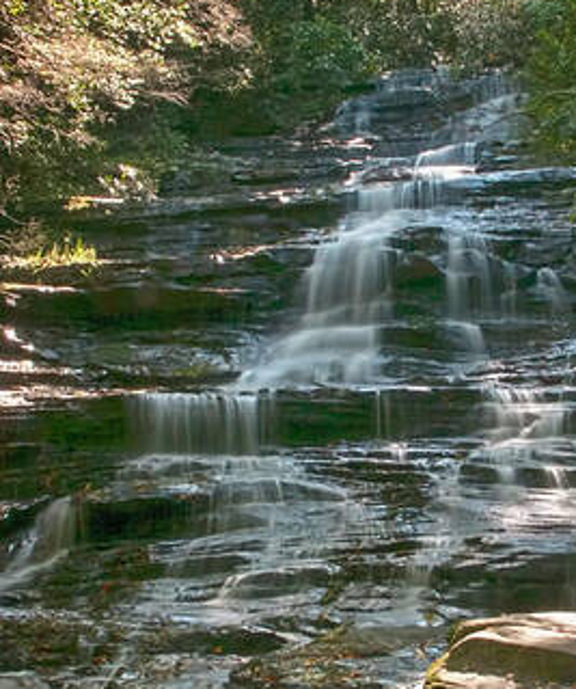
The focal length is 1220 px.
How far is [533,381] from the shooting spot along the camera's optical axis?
17.4m

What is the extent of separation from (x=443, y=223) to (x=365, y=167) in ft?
17.7

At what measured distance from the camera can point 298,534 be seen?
1359 centimetres

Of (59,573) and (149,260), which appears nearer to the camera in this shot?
(59,573)

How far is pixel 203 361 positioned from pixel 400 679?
404 inches

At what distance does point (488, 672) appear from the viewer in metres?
8.88

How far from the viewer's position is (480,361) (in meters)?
18.8

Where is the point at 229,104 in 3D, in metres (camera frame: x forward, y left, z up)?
(32.24, 1.45, 6.10)

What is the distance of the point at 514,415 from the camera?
16.3 m

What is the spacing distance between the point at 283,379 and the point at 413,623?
7917 millimetres

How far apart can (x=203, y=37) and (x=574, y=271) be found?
1139 centimetres

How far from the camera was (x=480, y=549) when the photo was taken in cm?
1229

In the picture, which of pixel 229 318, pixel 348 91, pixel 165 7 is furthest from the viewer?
pixel 348 91

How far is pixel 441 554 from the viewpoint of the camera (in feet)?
40.6

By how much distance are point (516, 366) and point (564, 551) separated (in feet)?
22.2

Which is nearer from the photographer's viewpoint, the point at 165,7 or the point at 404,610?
the point at 404,610

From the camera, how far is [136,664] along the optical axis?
33.9ft

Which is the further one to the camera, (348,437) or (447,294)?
(447,294)

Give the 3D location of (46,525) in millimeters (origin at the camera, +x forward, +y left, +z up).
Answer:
(14351, 2816, -2130)

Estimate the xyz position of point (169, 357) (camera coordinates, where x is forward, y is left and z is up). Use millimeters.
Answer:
(19084, 1819, -220)

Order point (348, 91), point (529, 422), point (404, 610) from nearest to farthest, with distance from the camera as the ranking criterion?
point (404, 610) → point (529, 422) → point (348, 91)

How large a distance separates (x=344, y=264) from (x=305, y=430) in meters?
5.36

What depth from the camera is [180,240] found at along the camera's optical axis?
73.9ft
